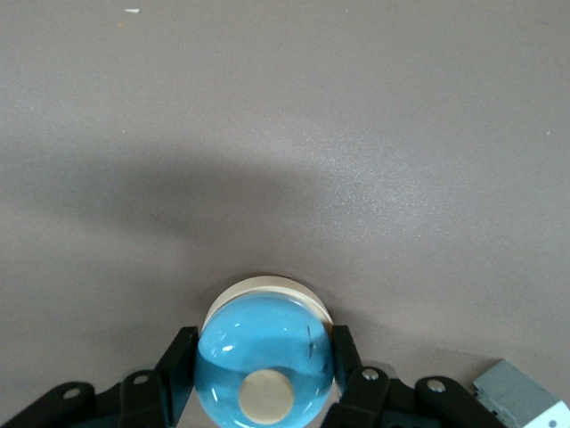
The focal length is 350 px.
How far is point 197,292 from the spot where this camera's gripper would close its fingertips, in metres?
0.04

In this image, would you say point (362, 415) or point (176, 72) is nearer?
point (362, 415)

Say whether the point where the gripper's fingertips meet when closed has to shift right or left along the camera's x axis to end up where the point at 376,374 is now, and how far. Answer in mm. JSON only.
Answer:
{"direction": "right", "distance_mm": 40}

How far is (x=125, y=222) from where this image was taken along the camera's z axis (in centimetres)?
16.1

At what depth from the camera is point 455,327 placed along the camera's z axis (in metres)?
0.17

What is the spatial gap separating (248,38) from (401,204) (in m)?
0.10

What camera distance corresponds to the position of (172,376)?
0.12 m

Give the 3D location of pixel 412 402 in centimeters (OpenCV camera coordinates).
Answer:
(3.9, 5.7, 10.5)

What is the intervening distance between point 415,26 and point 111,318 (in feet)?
0.65

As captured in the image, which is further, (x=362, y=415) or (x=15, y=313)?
(x=15, y=313)

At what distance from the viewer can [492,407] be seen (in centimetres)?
15.8

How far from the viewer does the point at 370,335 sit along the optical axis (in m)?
0.17

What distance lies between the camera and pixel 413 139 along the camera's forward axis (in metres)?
0.16

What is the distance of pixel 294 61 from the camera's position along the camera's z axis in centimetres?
15.8

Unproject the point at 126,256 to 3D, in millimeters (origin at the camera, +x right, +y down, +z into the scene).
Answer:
(-76, 19, 162)

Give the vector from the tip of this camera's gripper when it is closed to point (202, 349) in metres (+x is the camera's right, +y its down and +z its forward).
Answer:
(-0.022, -0.007, -0.030)

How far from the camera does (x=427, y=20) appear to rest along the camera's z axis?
158 millimetres

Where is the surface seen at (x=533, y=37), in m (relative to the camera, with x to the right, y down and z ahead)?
(0.115, -0.083, 0.160)

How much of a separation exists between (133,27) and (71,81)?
3.7 cm

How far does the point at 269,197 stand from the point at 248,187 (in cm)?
1.1

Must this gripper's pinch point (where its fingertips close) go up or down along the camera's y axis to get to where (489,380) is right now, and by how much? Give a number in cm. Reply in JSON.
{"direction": "down", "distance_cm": 2.1}

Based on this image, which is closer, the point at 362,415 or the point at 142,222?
the point at 362,415

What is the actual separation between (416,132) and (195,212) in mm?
110

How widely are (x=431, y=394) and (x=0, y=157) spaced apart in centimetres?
20.0

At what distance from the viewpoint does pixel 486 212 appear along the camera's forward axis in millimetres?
165
